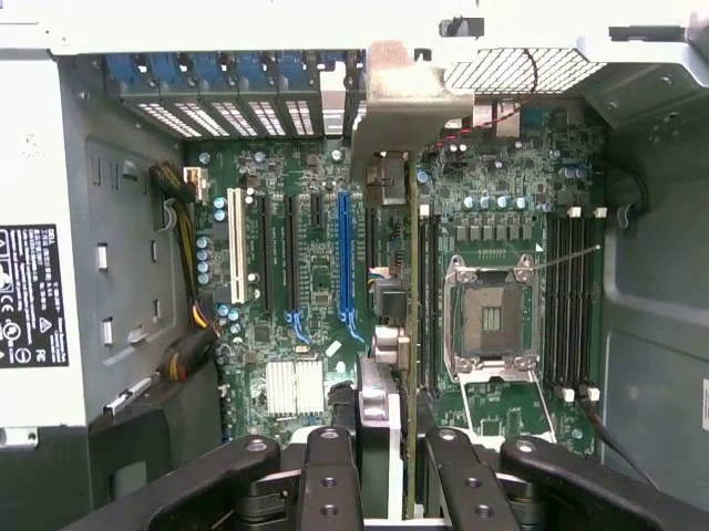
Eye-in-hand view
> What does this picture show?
A dark robotic gripper reaches into an open computer case with a green motherboard, expansion slots, memory slots and bundled cables inside.
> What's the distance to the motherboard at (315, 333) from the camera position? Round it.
34 cm
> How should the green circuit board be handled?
By its edges, with anti-static precautions.
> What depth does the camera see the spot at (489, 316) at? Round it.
35 cm
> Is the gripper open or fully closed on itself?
The gripper's jaws are nearly together, closed around an upright part rather than fully shut on themselves.
